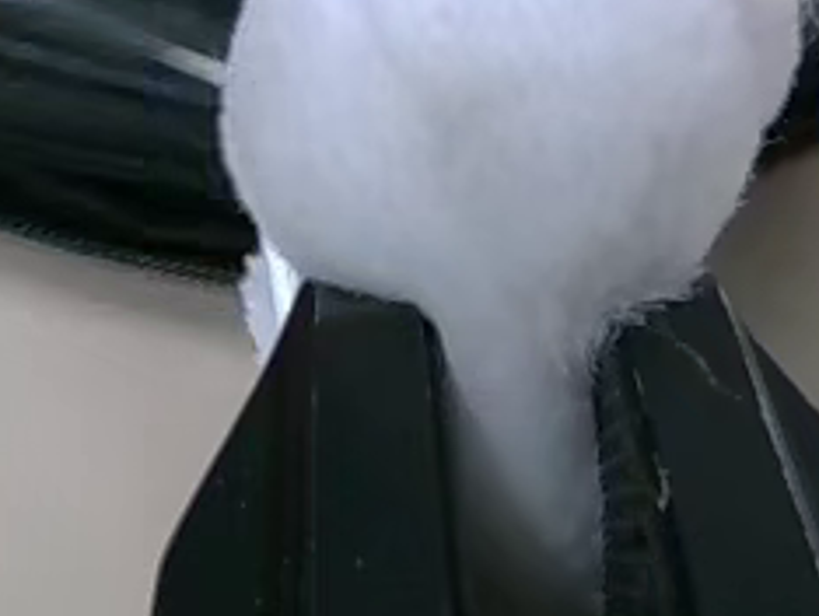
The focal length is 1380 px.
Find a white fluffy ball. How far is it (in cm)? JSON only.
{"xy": [509, 57], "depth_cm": 7.4}
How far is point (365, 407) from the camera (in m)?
0.069
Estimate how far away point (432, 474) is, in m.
0.065
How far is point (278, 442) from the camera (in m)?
0.070
